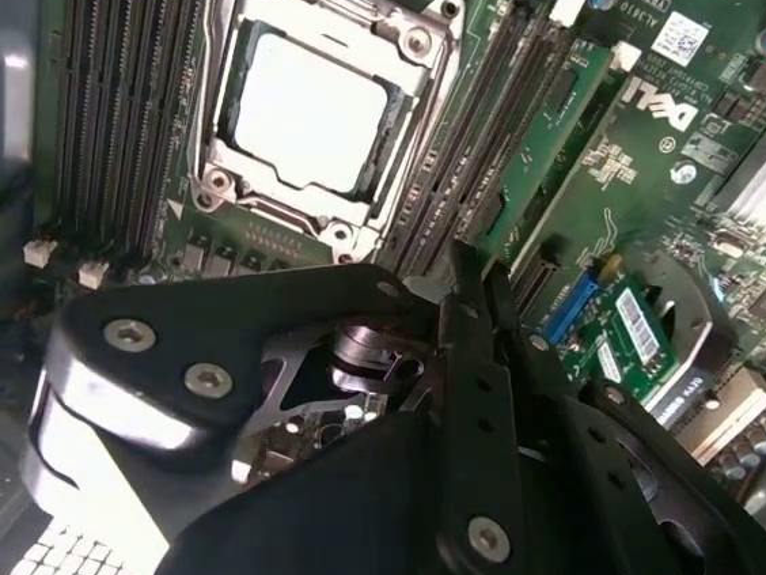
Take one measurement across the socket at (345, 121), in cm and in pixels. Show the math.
Real size: about 7.8 cm
Edge pixels: (196, 108), (430, 129)
Apparent size = sqrt((430 - 196)^2 + (129 - 108)^2) = 235 px
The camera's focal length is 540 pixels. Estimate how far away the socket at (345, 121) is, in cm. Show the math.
Depth = focal length * real size / apparent size = 540 * 7.8 / 235 = 17.9 cm
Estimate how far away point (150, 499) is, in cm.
6.8
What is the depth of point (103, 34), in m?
0.17
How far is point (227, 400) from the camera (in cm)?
7.3
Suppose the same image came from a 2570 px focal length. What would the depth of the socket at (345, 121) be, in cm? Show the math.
Depth = focal length * real size / apparent size = 2570 * 7.8 / 235 = 85.3 cm
